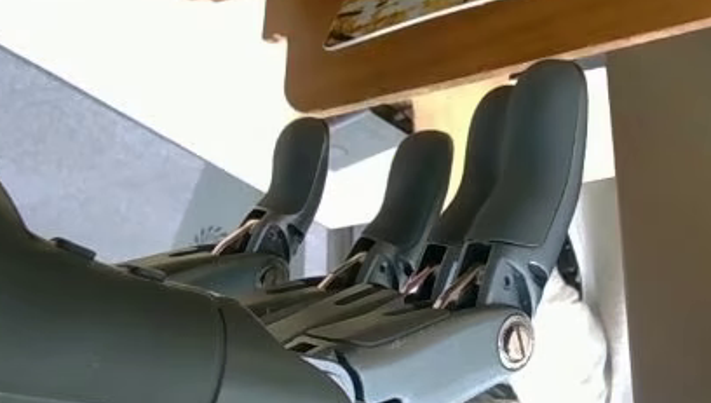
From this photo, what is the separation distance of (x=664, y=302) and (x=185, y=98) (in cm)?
32.4

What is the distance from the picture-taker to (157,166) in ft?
8.269

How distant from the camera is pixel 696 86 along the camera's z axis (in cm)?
29.6

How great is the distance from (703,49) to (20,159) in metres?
2.526

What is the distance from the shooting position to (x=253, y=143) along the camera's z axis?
1.753 ft

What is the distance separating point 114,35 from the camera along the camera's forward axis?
1.362 ft

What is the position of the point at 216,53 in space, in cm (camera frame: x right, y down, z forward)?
(-7.6, -8.3, 42.9)

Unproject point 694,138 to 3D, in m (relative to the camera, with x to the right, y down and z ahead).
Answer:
(0.135, -0.025, 0.282)

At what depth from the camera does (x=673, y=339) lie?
9.63 inches

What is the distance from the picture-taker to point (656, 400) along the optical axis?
23.7 cm

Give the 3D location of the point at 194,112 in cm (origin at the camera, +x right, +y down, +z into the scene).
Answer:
(-10.0, -5.7, 49.3)

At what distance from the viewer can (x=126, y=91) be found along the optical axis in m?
0.471

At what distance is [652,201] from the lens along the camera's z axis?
0.277 metres

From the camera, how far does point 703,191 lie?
269mm
